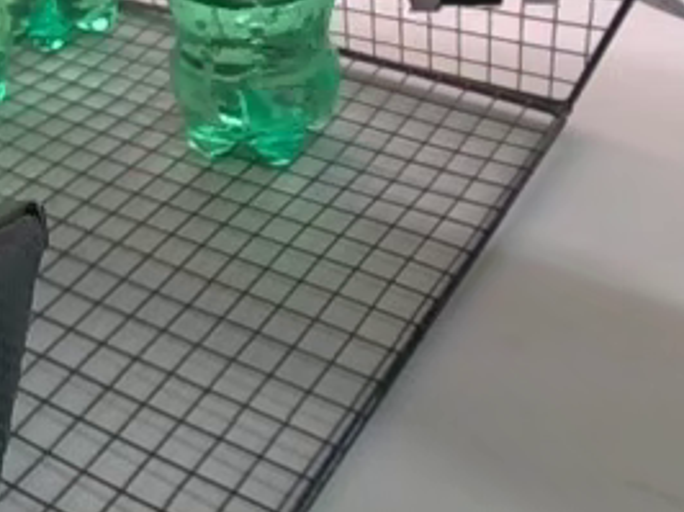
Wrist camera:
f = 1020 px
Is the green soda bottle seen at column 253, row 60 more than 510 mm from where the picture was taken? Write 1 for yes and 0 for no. 0
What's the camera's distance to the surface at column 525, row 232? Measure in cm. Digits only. 35.1
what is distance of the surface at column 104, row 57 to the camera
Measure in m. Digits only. 0.435
